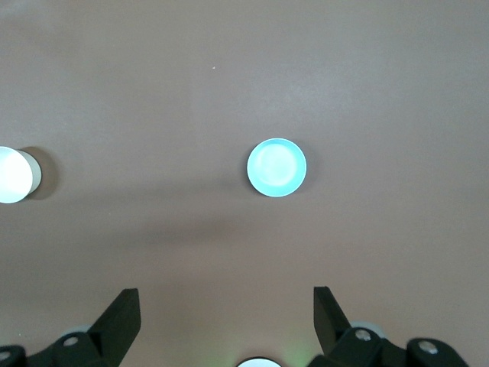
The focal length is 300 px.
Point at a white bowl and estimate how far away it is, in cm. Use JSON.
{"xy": [11, 174], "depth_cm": 59.7}
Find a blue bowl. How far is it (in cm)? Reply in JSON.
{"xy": [276, 168], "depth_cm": 63.2}
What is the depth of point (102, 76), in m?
0.61
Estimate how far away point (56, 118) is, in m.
0.63
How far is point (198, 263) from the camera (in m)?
0.69
